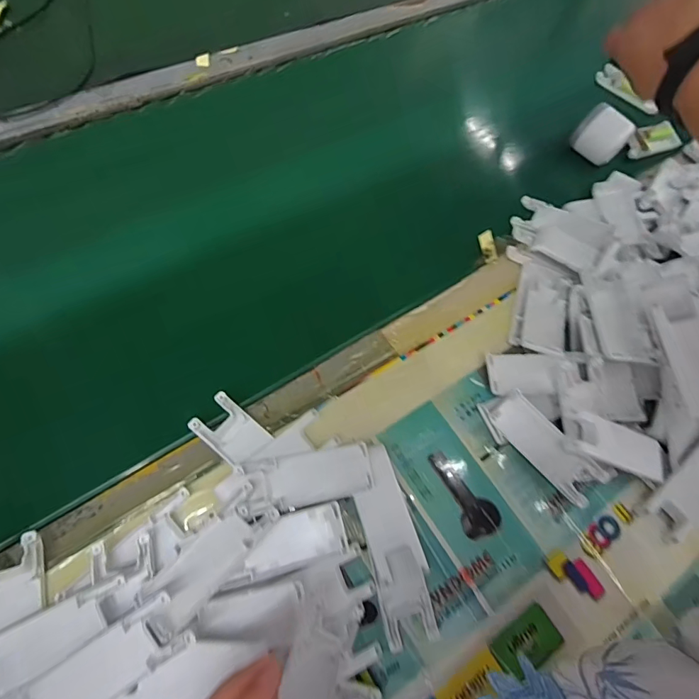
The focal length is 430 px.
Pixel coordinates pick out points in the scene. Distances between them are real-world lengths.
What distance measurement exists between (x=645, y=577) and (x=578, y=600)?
66 mm

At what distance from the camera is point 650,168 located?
0.561 metres

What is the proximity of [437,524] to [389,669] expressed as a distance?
109 mm

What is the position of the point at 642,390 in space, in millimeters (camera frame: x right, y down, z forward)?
(282, 39, 418)

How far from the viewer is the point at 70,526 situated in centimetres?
33.7

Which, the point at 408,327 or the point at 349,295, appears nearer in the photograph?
the point at 408,327

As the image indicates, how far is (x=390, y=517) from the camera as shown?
0.349 meters

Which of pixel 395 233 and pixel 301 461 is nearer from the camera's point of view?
pixel 301 461

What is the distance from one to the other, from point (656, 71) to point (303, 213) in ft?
1.293

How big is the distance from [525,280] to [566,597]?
29.8 centimetres

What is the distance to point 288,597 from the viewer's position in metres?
0.309

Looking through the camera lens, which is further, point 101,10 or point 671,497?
point 101,10

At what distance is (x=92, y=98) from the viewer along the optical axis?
0.515 meters

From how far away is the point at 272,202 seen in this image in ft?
1.886

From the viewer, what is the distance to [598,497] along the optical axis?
387mm

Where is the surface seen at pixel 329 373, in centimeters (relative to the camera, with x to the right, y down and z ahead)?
(-1.9, 2.3, 40.8)

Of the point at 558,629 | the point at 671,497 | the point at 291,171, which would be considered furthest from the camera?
the point at 291,171

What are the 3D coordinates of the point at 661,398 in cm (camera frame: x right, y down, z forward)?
(29.2, 4.6, 40.5)

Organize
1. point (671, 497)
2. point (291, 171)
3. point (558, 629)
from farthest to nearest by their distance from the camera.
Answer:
point (291, 171), point (671, 497), point (558, 629)

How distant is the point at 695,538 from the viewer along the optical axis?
372mm

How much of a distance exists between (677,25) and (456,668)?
0.493m

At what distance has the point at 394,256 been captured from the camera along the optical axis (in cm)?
61.0

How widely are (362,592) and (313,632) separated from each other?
0.181ft
